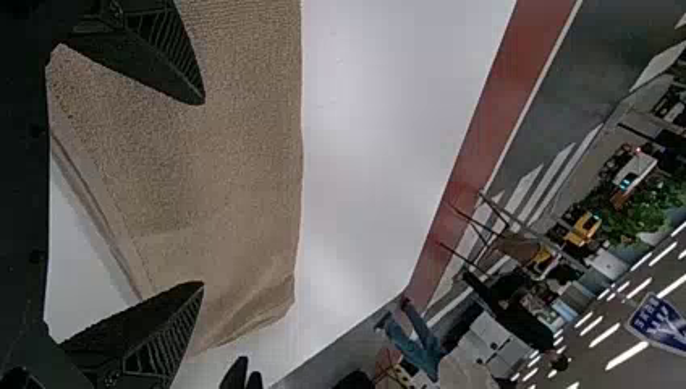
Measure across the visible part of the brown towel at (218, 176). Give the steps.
Physical size: about 18.5 cm
Edges: (68, 178), (301, 175)
Size in the image = sqrt((301 - 68)^2 + (178 - 175)^2) = 233 px
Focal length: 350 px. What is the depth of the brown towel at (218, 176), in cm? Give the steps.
Depth = focal length * physical size / size in the image = 350 * 18.5 / 233 = 27.8 cm
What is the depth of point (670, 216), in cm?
798.2
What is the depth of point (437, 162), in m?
0.563
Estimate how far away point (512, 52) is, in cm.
228.3
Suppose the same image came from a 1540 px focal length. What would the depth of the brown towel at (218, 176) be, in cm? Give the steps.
Depth = focal length * physical size / size in the image = 1540 * 18.5 / 233 = 122.3 cm
